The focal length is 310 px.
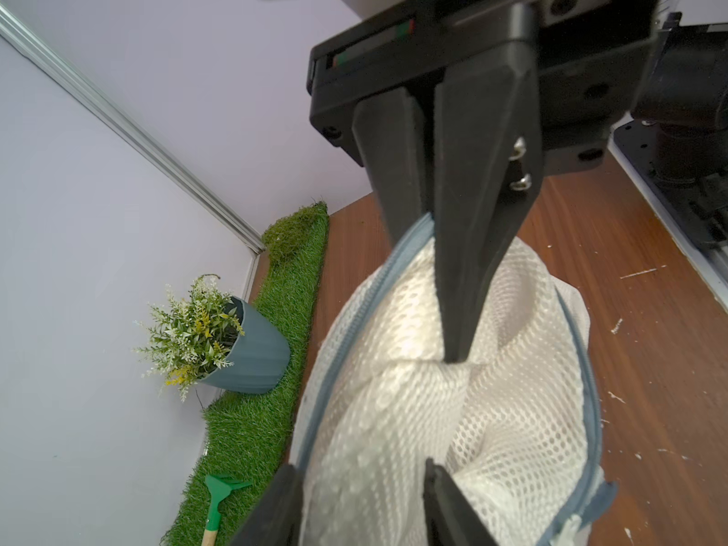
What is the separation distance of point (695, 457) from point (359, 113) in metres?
0.35

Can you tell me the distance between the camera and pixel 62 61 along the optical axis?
49.7 cm

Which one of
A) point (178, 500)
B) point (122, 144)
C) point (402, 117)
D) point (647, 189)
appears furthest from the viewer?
point (122, 144)

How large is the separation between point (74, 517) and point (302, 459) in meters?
0.53

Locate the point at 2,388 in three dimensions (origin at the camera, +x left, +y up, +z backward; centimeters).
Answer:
(44.2, -13.0, -35.5)

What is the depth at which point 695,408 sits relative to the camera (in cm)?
25.2

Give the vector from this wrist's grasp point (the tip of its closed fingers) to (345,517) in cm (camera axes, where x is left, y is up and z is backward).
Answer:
(0.3, -0.2, 1.6)

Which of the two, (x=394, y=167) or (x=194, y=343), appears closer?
(x=394, y=167)

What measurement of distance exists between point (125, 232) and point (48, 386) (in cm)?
24.8

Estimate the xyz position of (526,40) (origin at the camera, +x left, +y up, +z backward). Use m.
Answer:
(-0.041, 0.055, -0.083)

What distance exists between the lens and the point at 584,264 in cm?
36.3

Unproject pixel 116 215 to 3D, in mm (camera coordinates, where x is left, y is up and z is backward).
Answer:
(423, 90, -523)

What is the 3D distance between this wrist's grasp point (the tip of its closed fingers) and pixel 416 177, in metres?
0.09

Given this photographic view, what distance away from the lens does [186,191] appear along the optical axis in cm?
65.5

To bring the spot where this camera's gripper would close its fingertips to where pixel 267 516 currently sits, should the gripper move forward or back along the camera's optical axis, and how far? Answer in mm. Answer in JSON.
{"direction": "back", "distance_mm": 25}

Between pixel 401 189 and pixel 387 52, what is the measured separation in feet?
0.14

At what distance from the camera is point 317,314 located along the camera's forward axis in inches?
22.12

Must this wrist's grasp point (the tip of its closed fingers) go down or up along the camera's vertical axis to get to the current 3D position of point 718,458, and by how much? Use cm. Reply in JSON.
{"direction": "down", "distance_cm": 7.6}

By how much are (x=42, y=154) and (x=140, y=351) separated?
0.30 m

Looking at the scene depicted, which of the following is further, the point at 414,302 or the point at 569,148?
the point at 569,148

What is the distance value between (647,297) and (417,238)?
0.35 meters

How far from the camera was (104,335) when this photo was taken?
461mm

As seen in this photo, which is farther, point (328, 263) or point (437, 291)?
point (328, 263)

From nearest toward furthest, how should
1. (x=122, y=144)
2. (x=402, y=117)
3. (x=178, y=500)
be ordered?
(x=402, y=117) → (x=178, y=500) → (x=122, y=144)

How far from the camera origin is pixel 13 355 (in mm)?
371

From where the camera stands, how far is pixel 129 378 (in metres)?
0.47

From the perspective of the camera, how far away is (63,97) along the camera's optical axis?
0.51 m
